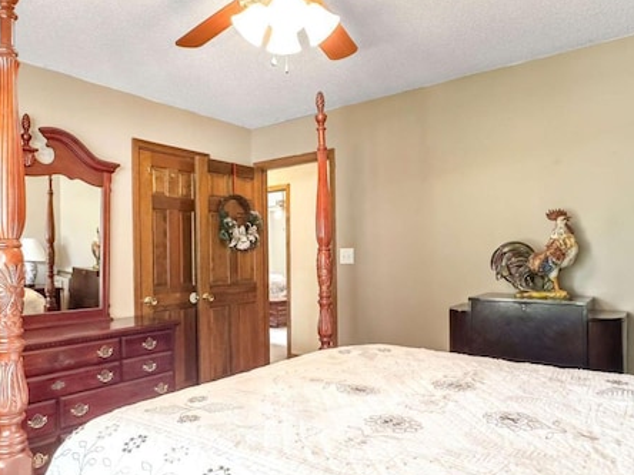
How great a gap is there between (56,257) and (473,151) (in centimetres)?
280

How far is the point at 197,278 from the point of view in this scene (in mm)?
3535

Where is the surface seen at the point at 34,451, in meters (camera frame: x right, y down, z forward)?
(-1.42, 1.08, 2.19)

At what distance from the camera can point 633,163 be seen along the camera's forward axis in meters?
2.74

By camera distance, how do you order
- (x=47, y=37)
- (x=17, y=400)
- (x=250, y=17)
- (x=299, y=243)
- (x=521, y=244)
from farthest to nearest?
1. (x=299, y=243)
2. (x=521, y=244)
3. (x=47, y=37)
4. (x=250, y=17)
5. (x=17, y=400)

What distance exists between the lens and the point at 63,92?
2.93 m

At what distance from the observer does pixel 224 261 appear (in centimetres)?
382

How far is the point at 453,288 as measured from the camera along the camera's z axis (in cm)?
326

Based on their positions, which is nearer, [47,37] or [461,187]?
[47,37]

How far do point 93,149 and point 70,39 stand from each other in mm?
818

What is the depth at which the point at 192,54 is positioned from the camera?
106 inches

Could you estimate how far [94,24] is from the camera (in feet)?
7.59

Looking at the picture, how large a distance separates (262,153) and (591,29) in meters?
2.56

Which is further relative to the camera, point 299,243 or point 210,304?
point 299,243

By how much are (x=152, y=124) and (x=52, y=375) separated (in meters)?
1.97

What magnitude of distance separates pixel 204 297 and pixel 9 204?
2295 millimetres

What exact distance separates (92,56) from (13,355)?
2007mm

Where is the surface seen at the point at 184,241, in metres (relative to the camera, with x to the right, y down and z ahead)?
(-1.06, 0.04, 3.67)

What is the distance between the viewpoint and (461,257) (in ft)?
10.6

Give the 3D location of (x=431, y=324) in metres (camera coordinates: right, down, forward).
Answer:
(0.80, 0.62, 3.33)

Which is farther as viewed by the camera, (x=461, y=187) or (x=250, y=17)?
(x=461, y=187)

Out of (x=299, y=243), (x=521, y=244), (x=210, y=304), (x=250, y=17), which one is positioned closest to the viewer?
(x=250, y=17)

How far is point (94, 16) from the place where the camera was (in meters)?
2.23
